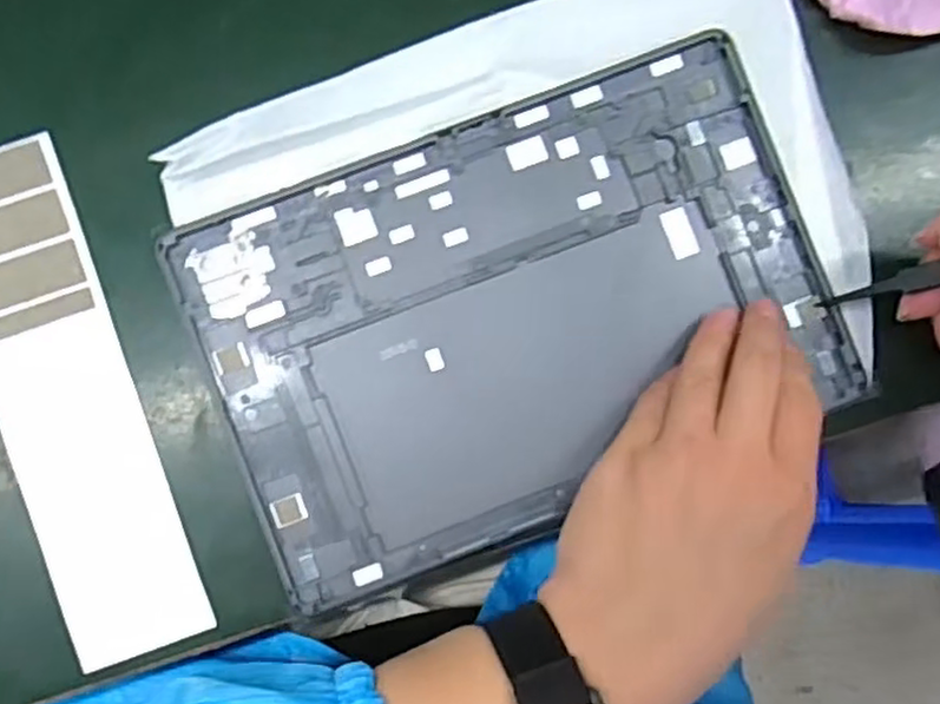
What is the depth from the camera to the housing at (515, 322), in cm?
33.6
